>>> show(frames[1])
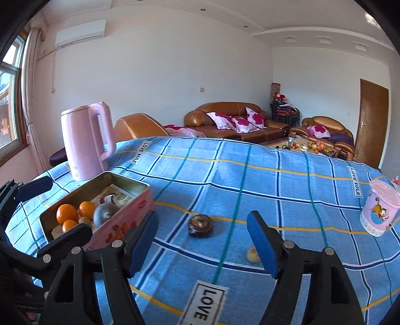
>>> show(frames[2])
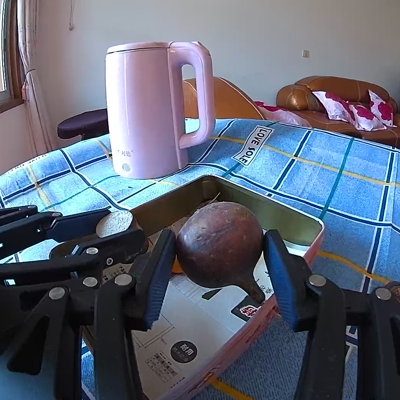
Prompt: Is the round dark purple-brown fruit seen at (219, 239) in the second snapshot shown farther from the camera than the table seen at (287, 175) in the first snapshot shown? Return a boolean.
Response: False

